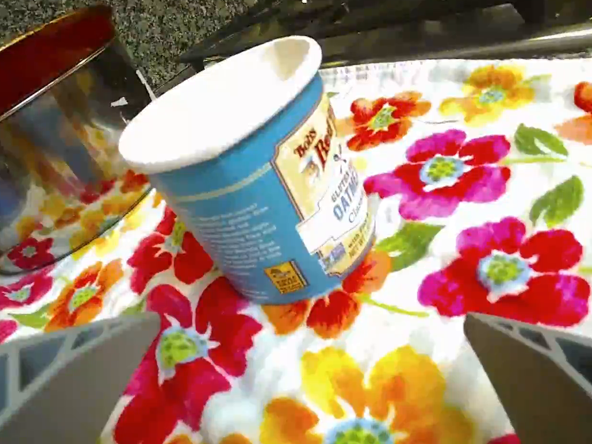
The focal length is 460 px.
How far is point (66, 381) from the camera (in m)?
0.081
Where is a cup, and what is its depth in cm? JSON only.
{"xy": [240, 147], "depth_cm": 14.3}
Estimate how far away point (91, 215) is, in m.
0.309
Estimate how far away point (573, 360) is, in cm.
7.9
